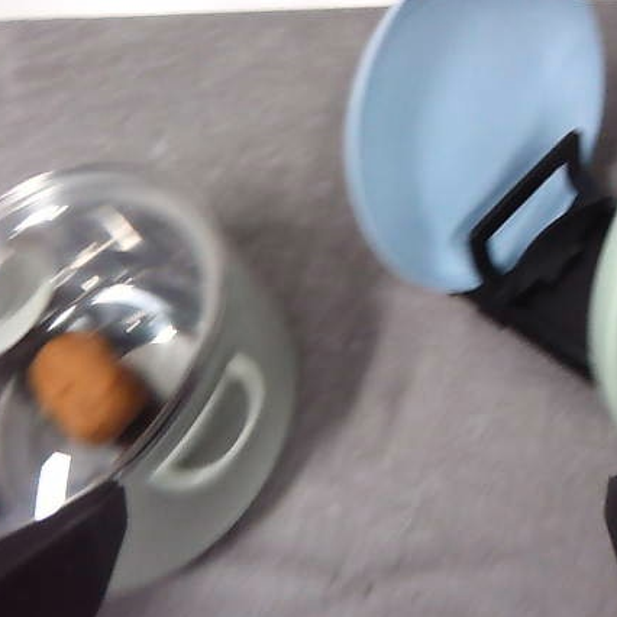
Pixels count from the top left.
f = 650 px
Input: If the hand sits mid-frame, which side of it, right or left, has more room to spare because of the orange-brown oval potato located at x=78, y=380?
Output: Right
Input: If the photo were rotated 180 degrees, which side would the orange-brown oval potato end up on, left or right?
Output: Right
